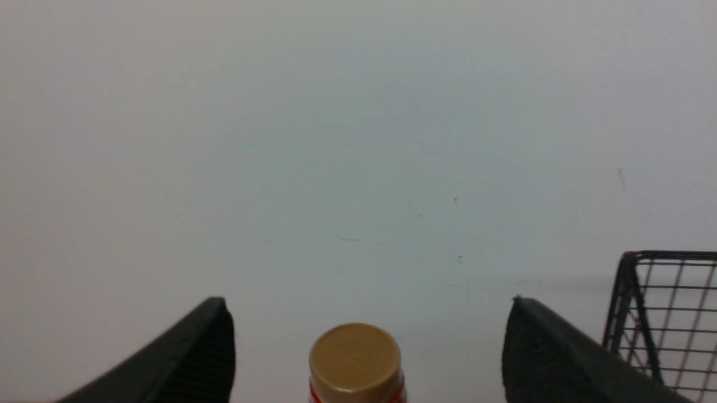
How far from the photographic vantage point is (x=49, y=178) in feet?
1.180

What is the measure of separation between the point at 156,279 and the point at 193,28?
0.647 ft

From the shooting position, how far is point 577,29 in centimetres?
28.1

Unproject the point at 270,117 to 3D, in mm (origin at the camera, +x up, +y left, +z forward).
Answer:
(58, 57, 322)

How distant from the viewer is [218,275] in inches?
15.26

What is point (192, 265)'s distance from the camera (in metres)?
0.385

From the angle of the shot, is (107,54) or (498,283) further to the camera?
(498,283)

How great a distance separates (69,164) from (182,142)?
0.285ft

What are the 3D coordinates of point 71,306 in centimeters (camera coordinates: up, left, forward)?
(-8.1, 23.8, 41.8)

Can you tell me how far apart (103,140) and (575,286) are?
1.113 feet

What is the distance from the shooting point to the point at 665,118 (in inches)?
11.76

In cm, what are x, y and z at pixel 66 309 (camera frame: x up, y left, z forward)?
(-8.4, 24.3, 42.0)

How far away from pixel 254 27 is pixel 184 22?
4.2 centimetres

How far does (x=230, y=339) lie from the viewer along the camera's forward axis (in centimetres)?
11.3

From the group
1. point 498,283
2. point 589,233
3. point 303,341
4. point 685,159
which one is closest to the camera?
point 685,159

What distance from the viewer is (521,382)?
0.353 feet

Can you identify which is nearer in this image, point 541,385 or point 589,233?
point 541,385

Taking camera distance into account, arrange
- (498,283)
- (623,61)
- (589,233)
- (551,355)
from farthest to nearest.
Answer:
1. (498,283)
2. (589,233)
3. (623,61)
4. (551,355)

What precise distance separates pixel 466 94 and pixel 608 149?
0.094 m

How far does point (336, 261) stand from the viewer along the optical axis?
1.214 ft

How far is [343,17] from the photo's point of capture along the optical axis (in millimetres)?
290

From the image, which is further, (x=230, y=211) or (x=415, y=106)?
(x=230, y=211)

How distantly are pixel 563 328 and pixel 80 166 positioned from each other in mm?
349
